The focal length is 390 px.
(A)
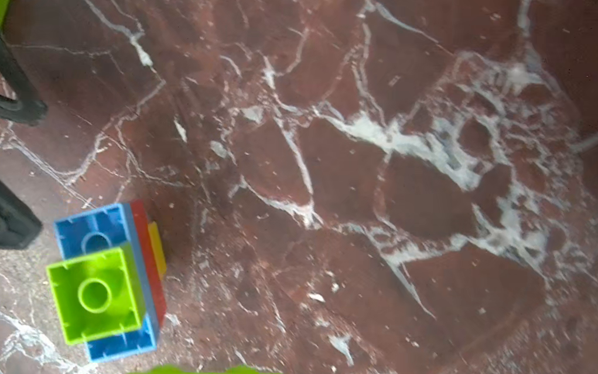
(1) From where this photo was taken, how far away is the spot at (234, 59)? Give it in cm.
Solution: 27.1 cm
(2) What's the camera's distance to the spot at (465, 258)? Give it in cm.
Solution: 31.0 cm
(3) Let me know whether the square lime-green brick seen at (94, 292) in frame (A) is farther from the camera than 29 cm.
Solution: no
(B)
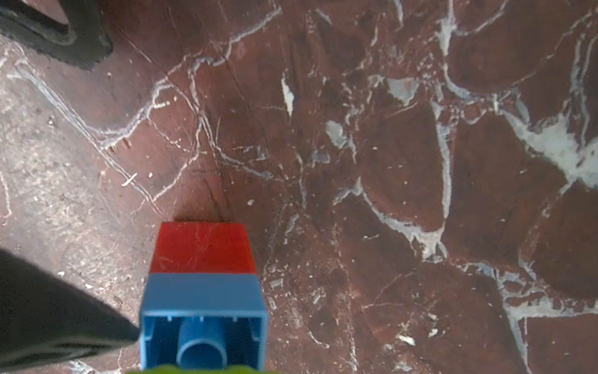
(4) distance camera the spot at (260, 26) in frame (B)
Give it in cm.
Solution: 17.3 cm
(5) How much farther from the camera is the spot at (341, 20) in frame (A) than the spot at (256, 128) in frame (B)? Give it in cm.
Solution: 10.5 cm
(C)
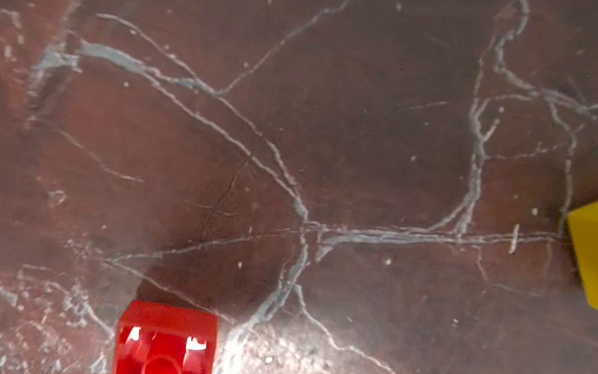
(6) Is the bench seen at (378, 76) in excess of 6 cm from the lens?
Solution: yes
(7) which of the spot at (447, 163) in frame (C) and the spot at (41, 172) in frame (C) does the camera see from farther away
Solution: the spot at (447, 163) in frame (C)
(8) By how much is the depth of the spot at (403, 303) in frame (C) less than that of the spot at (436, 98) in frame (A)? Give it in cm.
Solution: 15.3 cm
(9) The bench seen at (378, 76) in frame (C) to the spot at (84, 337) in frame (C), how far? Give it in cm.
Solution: 13.4 cm
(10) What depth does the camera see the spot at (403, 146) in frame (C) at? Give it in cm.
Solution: 14.6 cm
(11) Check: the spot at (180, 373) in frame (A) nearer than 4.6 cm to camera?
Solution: no
